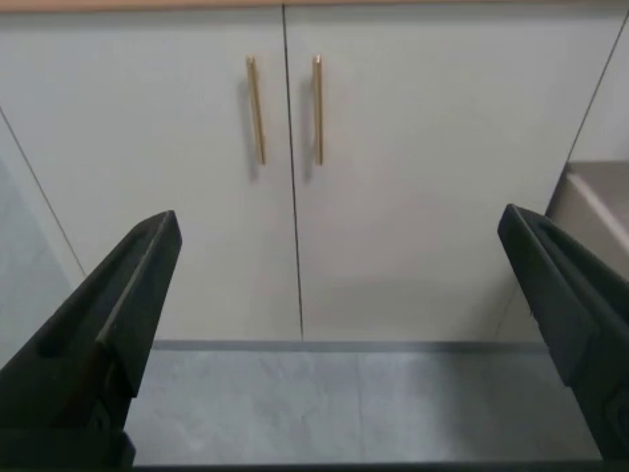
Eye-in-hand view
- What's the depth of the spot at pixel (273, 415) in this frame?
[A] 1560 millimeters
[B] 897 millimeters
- B
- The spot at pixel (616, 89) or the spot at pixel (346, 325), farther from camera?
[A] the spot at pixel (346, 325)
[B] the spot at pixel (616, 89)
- A
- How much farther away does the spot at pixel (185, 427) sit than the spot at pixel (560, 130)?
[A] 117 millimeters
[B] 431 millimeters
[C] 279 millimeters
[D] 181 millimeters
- C
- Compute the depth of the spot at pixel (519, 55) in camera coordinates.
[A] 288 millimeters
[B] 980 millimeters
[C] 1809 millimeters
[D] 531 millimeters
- D
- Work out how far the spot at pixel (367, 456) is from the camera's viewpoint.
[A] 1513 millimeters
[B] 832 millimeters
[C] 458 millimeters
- B
